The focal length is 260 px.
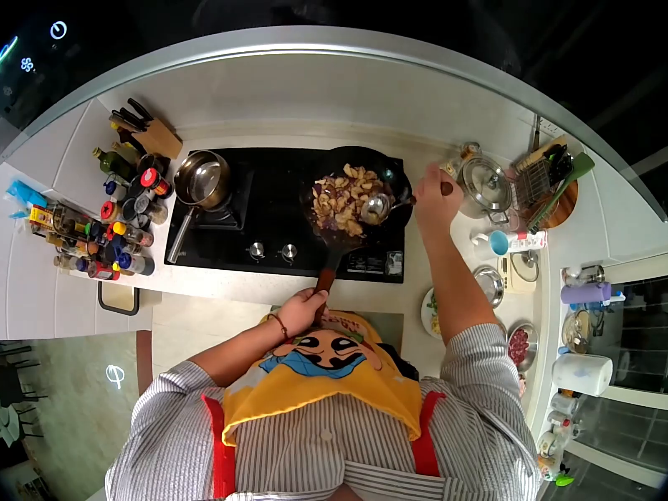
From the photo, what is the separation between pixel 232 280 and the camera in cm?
73.5

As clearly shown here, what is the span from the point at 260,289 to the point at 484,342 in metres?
0.60

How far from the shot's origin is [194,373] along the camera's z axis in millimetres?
344

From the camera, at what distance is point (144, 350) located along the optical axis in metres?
1.50

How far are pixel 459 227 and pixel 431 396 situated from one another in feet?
2.40

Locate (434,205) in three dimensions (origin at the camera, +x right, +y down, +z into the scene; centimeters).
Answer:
(15.2, -7.0, 36.7)

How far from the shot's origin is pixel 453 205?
1.222ft

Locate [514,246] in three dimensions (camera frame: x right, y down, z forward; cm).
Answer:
(67.5, -2.8, 79.4)

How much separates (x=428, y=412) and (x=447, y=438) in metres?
0.04

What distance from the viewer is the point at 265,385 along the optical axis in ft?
0.78

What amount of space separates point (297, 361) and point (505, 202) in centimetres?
87.2

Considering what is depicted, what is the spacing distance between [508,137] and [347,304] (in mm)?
907

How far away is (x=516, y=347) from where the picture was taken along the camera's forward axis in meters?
0.76

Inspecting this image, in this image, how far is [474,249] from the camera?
823 millimetres

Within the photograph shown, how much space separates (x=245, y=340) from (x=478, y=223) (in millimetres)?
841

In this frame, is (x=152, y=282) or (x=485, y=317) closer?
(x=485, y=317)

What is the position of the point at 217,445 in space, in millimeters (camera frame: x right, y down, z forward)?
(-108, 177, 169)

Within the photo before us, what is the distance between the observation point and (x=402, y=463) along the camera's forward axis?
0.17m

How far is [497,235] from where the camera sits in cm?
73.2

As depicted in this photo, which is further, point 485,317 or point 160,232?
point 160,232
